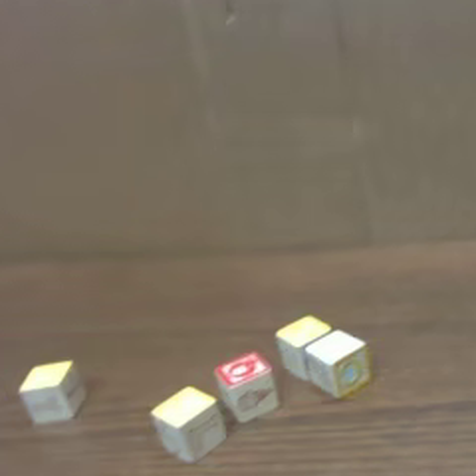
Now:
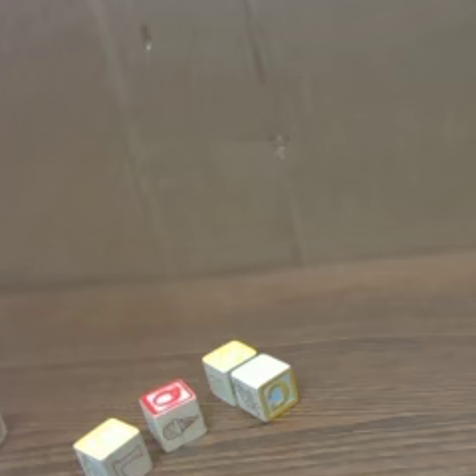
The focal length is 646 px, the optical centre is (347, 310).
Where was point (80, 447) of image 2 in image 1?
[157, 413]
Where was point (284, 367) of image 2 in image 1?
[359, 345]
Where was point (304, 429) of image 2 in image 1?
[377, 408]
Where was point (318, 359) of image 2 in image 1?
[391, 339]
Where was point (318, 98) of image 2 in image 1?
[398, 75]
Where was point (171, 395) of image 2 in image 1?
[246, 367]
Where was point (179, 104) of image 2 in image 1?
[258, 79]
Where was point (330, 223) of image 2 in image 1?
[403, 203]
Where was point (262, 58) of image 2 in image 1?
[343, 33]
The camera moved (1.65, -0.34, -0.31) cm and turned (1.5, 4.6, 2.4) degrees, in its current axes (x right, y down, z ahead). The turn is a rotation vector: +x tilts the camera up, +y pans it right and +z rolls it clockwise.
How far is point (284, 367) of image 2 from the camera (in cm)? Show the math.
In image 1: (359, 345)
Lens distortion: small
With the camera's turn undone = (359, 345) rotated by (-1.5, -4.6, -2.4) degrees = (309, 363)
Parallax in x = 309 - 284 = 25 px
Pixels from centre = 309 - 347 = -38 px
Depth = (focal length · move right - pixels from centre · move ahead) / parallax = (646 · 1.65 - (-38) · (-0.31)) / 25 = (1065.9 - 11.78) / 25 = 1054.12 / 25 = 42.2 cm
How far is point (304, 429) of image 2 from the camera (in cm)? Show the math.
In image 1: (377, 408)
Lens distortion: small
With the camera's turn undone = (377, 408) rotated by (-1.5, -4.6, -2.4) degrees = (330, 425)
Parallax in x = 330 - 304 = 26 px
Pixels from centre = 330 - 347 = -17 px
Depth = (focal length · move right - pixels from centre · move ahead) / parallax = (646 · 1.65 - (-17) · (-0.31)) / 26 = (1065.9 - 5.27) / 26 = 1060.63 / 26 = 40.8 cm
